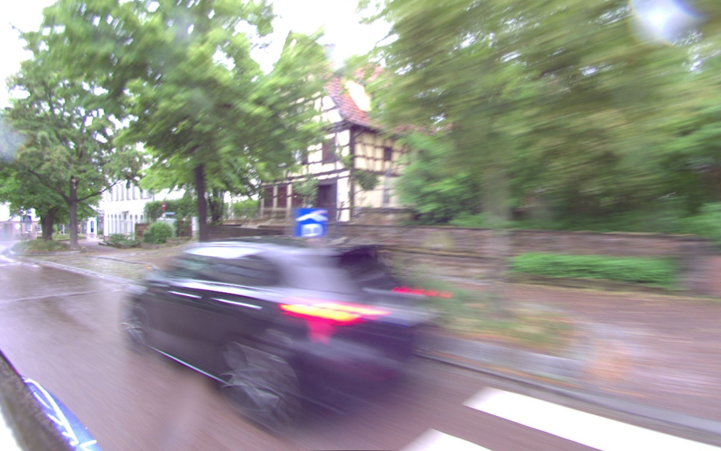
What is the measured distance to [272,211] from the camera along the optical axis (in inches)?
928

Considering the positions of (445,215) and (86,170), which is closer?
(445,215)

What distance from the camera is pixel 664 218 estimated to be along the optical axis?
7711mm

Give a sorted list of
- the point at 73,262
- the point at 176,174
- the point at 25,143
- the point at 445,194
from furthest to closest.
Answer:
1. the point at 25,143
2. the point at 73,262
3. the point at 176,174
4. the point at 445,194

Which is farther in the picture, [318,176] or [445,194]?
[318,176]

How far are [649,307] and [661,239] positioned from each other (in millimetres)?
2137

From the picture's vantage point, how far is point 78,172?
2301cm

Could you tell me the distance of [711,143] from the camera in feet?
22.7

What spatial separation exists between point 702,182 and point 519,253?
3781mm

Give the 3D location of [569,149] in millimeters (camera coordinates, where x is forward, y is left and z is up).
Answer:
(5327, -3046, 1040)

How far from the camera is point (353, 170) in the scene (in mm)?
18849

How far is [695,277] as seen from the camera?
6538mm

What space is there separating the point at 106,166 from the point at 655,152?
28.0 metres

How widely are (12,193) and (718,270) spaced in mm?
35771

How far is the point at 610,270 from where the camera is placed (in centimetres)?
750

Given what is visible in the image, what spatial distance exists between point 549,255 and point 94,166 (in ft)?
87.6

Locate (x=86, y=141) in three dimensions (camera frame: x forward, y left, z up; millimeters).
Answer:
(23538, 16839, 5051)

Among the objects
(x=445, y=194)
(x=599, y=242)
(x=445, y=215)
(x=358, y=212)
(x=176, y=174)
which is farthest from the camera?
(x=358, y=212)

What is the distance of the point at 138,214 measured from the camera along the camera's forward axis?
33.6m

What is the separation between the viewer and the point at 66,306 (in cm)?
776

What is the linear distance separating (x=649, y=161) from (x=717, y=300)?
285 cm

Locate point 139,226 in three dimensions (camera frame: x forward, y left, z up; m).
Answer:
(29.26, 16.87, -0.15)

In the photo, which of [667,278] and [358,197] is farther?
[358,197]
